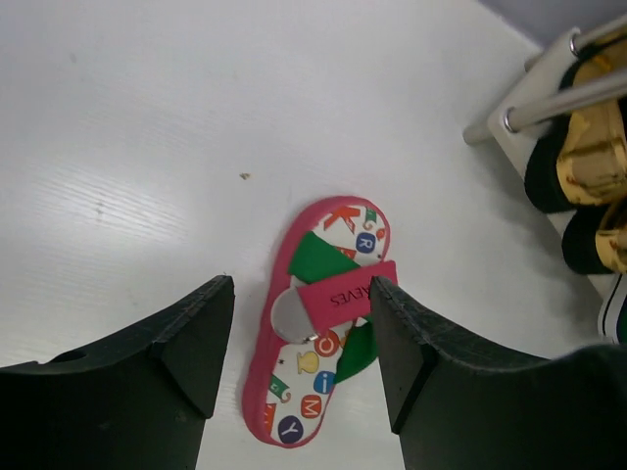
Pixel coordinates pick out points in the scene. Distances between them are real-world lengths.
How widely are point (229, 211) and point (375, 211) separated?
148 millimetres

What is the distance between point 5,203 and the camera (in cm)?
30.6

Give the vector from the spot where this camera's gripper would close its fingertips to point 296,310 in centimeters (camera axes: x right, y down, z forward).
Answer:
(-1.2, 4.5, 18.4)

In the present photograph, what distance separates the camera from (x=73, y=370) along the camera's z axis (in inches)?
2.28

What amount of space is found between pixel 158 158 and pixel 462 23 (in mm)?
416

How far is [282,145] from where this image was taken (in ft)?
1.298

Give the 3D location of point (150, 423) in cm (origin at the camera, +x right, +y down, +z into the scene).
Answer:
(-3.3, 3.6, 7.5)

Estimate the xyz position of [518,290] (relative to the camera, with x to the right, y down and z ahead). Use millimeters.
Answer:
(277, 68, 521)

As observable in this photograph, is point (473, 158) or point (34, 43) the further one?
point (473, 158)

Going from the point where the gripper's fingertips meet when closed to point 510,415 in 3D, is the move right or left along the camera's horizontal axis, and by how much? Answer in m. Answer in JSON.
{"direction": "right", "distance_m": 0.031}

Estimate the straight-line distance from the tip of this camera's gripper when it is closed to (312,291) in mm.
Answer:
189

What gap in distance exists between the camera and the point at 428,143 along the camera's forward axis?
46.7 cm

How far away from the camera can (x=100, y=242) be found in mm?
331

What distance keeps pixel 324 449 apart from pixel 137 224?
0.300m

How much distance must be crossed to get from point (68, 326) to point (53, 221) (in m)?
0.089

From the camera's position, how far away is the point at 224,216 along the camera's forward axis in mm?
372

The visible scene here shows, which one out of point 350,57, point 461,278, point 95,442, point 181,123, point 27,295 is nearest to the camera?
point 95,442

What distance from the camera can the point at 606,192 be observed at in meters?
0.379

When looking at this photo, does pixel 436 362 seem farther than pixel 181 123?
No

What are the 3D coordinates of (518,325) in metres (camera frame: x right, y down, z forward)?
(0.276, 0.116, 0.520)

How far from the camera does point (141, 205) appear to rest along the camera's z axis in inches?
13.56

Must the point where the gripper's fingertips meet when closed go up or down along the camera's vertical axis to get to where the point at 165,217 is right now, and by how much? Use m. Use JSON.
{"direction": "up", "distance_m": 0.037}

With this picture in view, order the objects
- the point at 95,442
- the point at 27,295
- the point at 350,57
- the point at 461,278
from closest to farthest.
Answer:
the point at 95,442
the point at 27,295
the point at 350,57
the point at 461,278

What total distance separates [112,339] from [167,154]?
30.0 cm

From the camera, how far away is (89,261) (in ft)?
1.075

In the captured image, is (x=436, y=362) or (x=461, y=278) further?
(x=461, y=278)

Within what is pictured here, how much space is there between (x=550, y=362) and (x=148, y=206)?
1.170ft
